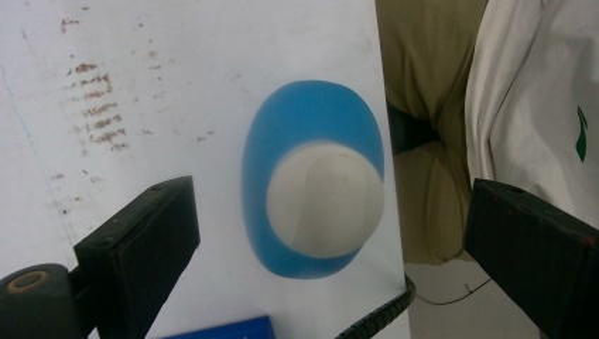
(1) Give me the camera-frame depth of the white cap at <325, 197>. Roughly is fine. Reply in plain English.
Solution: Around 8 centimetres.
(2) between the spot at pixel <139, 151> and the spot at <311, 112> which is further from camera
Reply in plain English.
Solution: My answer is the spot at pixel <139, 151>.
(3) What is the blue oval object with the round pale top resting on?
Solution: A white surface with brown marks
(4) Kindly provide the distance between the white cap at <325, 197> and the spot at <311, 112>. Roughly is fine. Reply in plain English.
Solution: Estimated: 4 centimetres.
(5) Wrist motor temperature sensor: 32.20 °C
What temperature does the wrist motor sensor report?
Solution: The wrist motor sensor reports 32.20 °C.
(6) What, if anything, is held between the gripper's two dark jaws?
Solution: Nothing
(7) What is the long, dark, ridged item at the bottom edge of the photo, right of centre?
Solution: A cable
